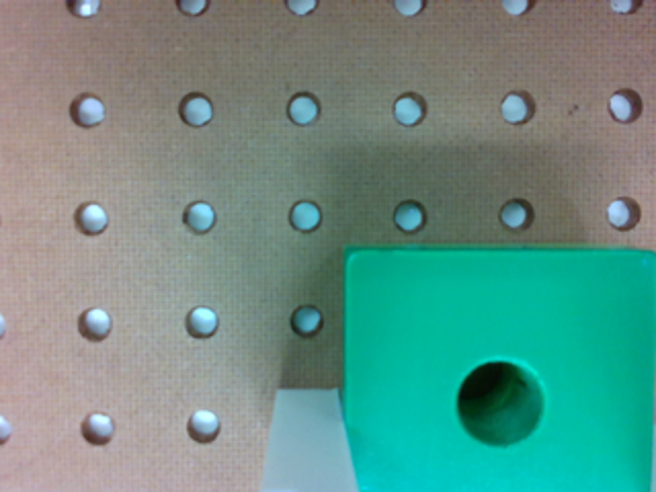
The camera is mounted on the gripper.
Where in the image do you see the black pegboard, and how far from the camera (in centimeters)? black pegboard not found
What distance is the green block located at [490, 357] from the camera at? Roughly is fine. about 5 cm
Could you estimate how far the brown pegboard located at [206, 162] is from the camera? Roughly is fine. about 15 cm
